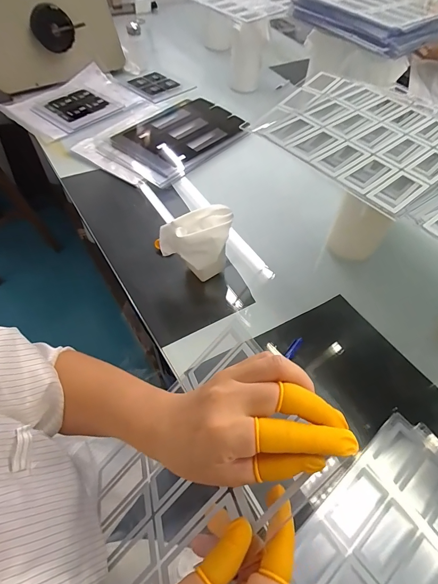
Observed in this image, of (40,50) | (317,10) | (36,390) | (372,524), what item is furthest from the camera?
(40,50)

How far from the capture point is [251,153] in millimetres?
872

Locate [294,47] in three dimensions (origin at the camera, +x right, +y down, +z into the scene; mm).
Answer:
(294, -943, 1281)

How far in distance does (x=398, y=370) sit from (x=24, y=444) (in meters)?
0.71

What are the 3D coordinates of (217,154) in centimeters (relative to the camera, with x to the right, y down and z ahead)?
(0.0, -35.6, 86.4)

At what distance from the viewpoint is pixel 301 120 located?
47.8 cm

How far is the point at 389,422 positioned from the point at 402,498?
0.09 metres

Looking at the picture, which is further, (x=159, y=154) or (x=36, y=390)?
(x=159, y=154)

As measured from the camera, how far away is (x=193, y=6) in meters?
1.21

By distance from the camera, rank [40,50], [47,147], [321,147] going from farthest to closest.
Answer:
[40,50] → [47,147] → [321,147]

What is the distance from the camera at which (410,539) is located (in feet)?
1.16

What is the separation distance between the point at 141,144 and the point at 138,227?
21.4cm

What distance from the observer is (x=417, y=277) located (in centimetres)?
76.9

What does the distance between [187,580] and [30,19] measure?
1.30 metres

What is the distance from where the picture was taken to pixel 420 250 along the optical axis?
73.7 cm

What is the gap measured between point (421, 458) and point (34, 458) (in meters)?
0.44

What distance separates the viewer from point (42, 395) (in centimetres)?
30.6

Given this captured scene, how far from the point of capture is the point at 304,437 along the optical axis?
193 mm

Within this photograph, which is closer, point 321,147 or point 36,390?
point 36,390

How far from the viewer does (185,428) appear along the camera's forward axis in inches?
8.52

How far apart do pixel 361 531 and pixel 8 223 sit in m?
1.73

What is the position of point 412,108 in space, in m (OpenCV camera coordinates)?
(0.310, -0.292, 0.514)
